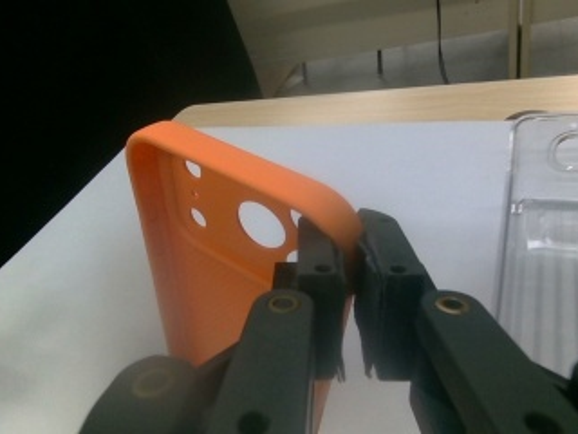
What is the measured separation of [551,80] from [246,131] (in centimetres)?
35.0

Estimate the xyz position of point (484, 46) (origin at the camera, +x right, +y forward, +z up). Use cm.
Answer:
(84.8, 164.3, 73.8)

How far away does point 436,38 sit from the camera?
1366 mm

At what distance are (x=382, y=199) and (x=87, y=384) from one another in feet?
0.934

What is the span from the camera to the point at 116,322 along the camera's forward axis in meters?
0.357

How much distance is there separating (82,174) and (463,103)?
123.8 cm

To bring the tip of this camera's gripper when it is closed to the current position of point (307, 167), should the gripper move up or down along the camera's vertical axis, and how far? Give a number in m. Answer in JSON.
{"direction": "up", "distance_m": 0.058}

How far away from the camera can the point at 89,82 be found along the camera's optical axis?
4.427ft

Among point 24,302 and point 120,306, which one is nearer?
point 120,306

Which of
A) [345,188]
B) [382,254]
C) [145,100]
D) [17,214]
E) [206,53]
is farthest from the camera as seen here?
[145,100]

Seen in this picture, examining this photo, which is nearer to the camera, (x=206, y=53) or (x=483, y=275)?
(x=483, y=275)

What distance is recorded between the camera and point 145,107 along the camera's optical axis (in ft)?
5.169

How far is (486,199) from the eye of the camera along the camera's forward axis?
295 millimetres

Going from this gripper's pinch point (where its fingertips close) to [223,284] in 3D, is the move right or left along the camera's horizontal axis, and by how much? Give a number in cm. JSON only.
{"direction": "left", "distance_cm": 4.1}

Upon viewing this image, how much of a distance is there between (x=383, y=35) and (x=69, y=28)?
106.5 centimetres

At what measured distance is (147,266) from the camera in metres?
0.397

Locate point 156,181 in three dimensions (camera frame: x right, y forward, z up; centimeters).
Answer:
(-5.1, 15.5, 1.4)

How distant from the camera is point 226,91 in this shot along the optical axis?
1502mm

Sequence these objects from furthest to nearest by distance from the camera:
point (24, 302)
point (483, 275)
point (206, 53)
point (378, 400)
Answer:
1. point (206, 53)
2. point (24, 302)
3. point (483, 275)
4. point (378, 400)

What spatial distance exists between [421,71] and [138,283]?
69.12 inches

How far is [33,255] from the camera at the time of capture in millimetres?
495

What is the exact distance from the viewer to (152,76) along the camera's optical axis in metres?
1.565

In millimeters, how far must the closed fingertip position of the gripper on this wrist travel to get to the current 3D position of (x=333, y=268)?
33

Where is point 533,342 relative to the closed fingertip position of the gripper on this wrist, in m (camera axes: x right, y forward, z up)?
(0.124, 0.102, -0.065)

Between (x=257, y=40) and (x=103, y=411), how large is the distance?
1.805m

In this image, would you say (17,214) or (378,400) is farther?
(17,214)

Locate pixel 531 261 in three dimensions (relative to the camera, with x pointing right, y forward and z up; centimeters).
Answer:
(15.8, 24.6, -2.9)
